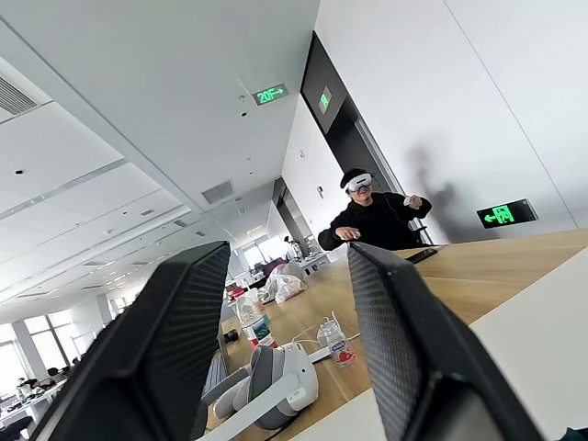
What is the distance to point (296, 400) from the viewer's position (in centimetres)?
44.3

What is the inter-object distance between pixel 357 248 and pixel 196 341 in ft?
0.177

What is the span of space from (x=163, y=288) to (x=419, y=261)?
1017mm

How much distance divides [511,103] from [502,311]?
1.040 meters

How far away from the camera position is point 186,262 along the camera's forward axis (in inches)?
2.86

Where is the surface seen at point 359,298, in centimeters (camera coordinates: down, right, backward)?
(2.0, 2.0, -8.8)

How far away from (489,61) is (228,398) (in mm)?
1477

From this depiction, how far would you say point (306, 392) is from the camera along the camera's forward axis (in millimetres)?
451

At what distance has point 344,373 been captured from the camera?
1.768 ft

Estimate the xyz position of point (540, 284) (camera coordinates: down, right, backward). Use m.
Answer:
(0.085, 0.426, -0.483)

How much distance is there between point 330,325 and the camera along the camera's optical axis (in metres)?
0.634

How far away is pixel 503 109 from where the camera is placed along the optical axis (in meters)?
1.138

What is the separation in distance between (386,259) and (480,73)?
4.905ft

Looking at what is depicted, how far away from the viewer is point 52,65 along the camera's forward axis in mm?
1468

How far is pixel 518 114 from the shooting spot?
1.093 metres

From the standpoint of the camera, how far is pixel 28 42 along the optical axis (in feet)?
4.310

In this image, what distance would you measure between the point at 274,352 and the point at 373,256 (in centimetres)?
49.0

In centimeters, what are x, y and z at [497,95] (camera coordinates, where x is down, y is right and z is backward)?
(-57.4, 82.4, -113.4)
